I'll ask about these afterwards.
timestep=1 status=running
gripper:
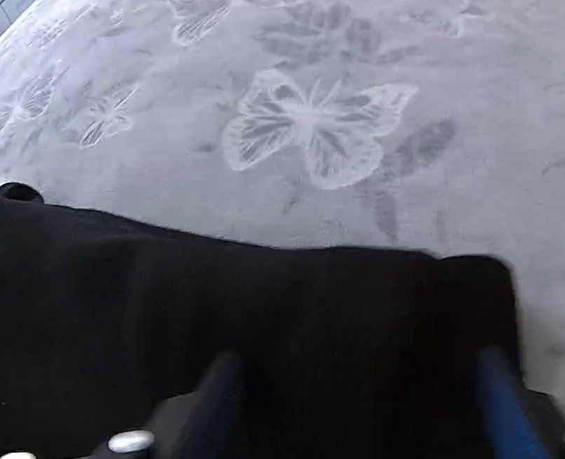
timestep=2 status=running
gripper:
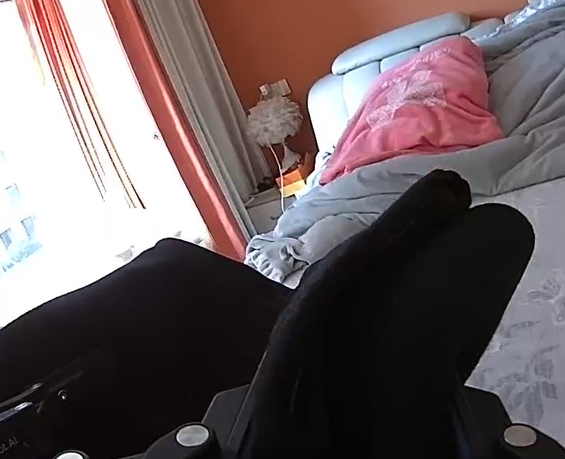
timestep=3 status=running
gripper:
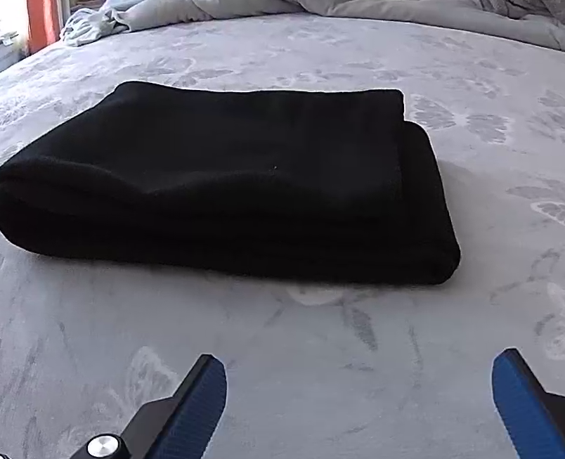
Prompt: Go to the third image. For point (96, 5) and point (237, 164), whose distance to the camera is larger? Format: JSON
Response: {"value": "point (96, 5)"}

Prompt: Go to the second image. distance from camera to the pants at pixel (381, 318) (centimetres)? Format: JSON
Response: {"value_cm": 10.1}

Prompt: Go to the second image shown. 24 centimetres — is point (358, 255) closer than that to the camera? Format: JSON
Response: {"value": true}

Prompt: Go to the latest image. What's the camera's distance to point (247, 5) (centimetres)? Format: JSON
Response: {"value_cm": 95.8}

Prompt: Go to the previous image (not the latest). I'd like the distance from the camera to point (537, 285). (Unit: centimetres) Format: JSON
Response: {"value_cm": 57.4}

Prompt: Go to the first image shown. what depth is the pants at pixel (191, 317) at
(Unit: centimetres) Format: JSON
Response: {"value_cm": 13.0}

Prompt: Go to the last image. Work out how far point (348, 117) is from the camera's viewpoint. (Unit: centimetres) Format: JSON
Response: {"value_cm": 31.5}

